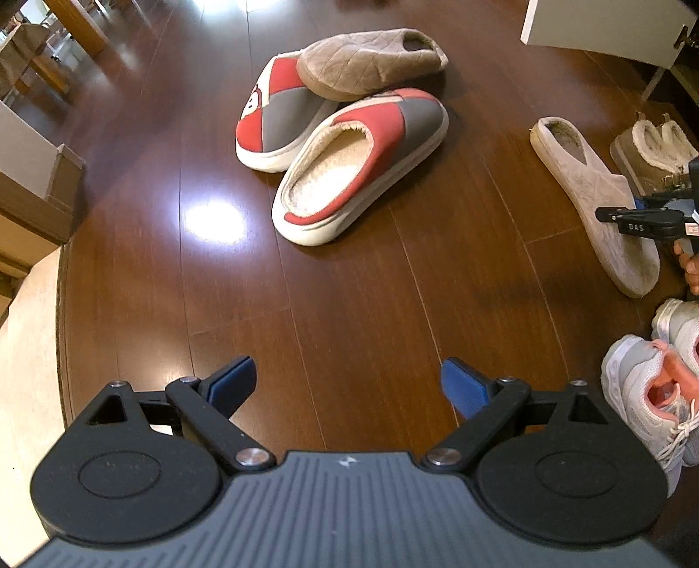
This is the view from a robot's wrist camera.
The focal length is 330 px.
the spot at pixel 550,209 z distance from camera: 36.6 centimetres
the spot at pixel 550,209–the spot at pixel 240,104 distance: 51.1 centimetres
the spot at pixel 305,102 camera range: 36.2 centimetres
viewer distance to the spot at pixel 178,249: 41.8 centimetres
